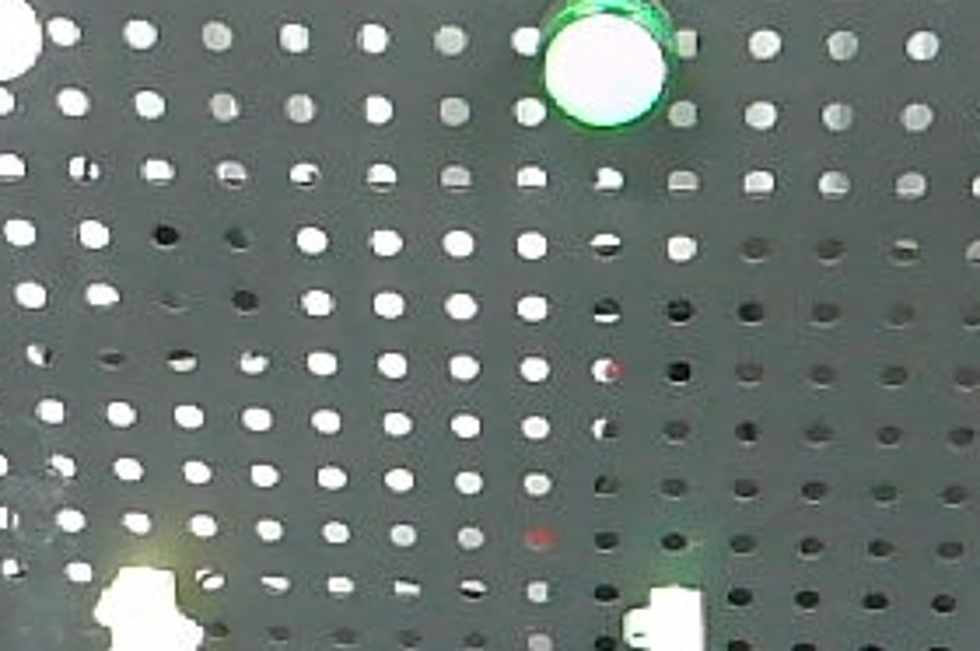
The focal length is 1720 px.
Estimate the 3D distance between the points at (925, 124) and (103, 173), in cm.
17.2
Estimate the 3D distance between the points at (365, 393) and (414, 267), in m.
0.04
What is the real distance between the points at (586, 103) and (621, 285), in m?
0.05
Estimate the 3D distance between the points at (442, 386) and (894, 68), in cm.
12.3
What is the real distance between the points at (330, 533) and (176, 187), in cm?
9.5
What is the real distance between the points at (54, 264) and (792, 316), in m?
0.16
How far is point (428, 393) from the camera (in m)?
0.39
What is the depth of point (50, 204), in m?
0.37
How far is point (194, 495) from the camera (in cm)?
40.3
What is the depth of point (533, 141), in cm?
35.8
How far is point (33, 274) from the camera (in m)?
0.38
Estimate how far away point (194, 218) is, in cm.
36.7
